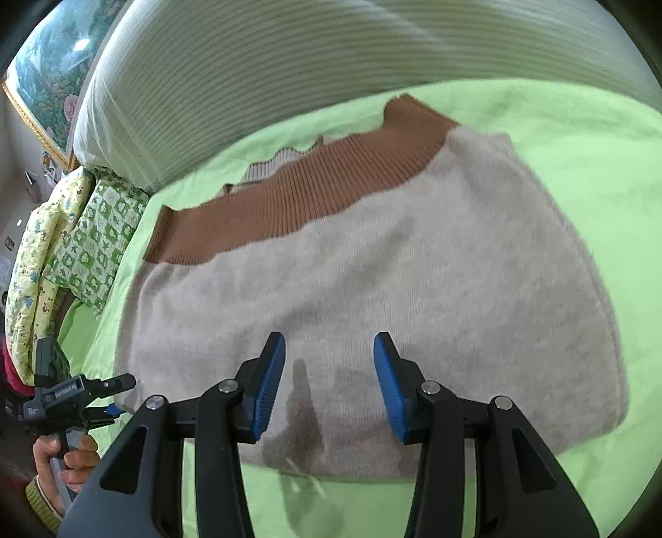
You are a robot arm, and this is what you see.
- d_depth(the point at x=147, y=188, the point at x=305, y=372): 0.306 metres
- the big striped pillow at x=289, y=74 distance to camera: 0.235 metres
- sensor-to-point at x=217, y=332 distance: 0.184 metres
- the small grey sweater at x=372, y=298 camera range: 0.158 metres
